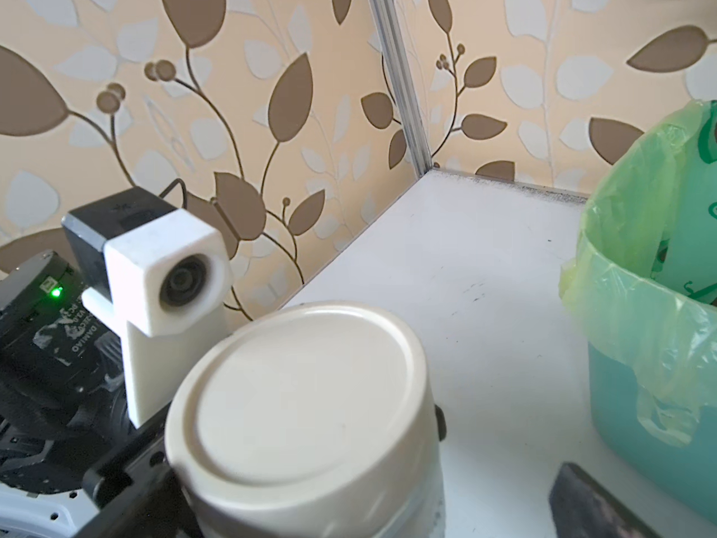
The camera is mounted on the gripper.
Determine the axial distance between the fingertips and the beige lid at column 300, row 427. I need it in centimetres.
1.2 cm

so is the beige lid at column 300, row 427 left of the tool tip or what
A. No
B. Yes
B. Yes

